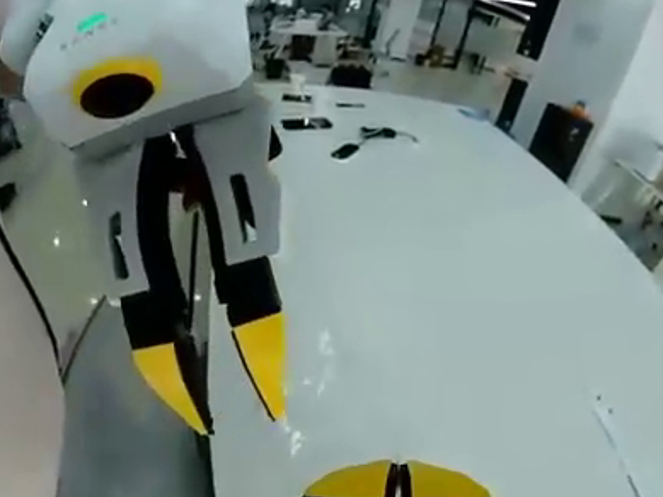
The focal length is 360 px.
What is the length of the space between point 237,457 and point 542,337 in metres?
0.53

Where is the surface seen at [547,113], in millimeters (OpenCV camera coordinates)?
(1648, -1141, 2344)

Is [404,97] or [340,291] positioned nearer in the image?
[340,291]

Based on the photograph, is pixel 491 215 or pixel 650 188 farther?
pixel 650 188

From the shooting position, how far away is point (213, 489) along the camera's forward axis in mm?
327

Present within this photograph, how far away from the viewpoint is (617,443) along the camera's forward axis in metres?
0.37

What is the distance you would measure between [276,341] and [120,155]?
9.9 cm

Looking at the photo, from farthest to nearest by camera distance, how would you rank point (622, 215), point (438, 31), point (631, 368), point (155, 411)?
point (438, 31) > point (622, 215) > point (631, 368) > point (155, 411)

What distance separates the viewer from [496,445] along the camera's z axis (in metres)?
0.39

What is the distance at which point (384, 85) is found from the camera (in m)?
4.84

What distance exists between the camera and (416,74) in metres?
5.52

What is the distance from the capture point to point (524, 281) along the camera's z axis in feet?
2.16

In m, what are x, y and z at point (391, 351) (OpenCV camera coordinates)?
(0.084, 0.148, 0.497)

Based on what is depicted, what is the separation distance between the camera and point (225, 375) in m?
0.44

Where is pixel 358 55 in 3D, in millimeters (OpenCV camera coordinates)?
(316, -3179, 5289)

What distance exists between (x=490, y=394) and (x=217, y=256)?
0.46 m

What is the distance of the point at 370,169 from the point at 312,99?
2.165 feet

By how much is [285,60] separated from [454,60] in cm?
306.8

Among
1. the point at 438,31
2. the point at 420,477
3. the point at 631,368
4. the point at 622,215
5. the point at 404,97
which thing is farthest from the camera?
the point at 438,31

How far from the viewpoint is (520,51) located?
112.58 inches

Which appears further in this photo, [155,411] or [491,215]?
[491,215]

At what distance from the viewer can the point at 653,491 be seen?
292 millimetres

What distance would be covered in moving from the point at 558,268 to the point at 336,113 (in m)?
0.95
